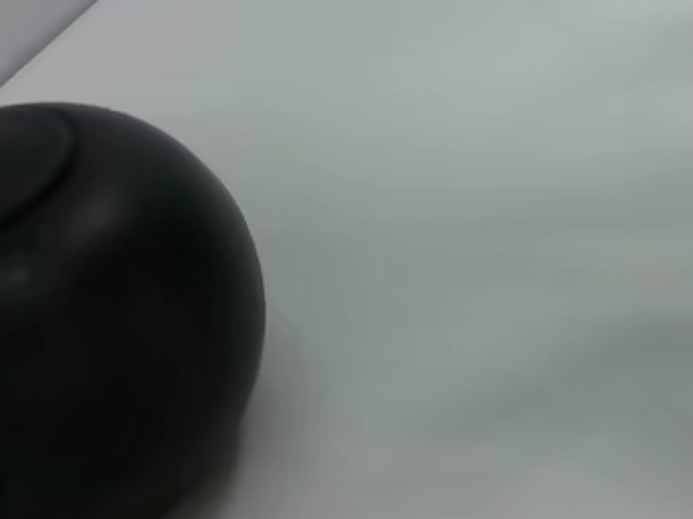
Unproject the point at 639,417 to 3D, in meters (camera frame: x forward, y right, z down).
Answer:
(0.291, 0.069, 0.037)

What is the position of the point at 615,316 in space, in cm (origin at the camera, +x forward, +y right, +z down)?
(32.4, 7.1, 1.5)

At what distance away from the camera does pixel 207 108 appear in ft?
1.656

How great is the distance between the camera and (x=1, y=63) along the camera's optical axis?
1.916ft

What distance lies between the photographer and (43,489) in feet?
0.846

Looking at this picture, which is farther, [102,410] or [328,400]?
[328,400]

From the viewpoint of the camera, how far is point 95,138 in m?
0.289

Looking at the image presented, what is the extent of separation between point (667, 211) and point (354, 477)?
0.129 m

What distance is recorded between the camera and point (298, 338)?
1.154ft

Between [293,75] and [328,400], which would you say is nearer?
[328,400]

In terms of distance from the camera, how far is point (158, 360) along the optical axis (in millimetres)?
270

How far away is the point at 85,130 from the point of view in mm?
291

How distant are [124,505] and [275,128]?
224mm

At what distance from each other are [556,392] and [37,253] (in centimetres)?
13.0

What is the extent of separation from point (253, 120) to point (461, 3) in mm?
115

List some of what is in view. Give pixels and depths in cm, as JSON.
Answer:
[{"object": "teapot", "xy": [5, 364], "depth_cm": 25.0}]

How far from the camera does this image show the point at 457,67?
47.7 centimetres

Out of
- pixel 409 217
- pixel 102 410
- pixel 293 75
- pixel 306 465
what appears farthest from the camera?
pixel 293 75
